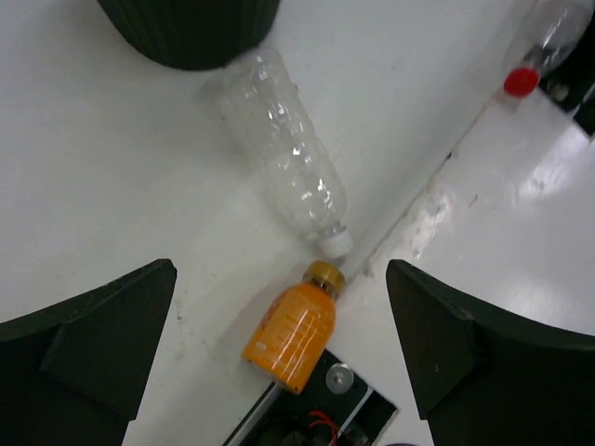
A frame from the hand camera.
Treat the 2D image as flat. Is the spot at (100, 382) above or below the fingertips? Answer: Below
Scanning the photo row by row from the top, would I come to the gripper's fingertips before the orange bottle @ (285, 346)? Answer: Yes
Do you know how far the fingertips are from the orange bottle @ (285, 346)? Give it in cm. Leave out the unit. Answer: 17.5
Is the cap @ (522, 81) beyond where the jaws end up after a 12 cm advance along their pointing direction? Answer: Yes
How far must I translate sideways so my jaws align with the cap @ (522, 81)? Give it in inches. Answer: right by 10.0
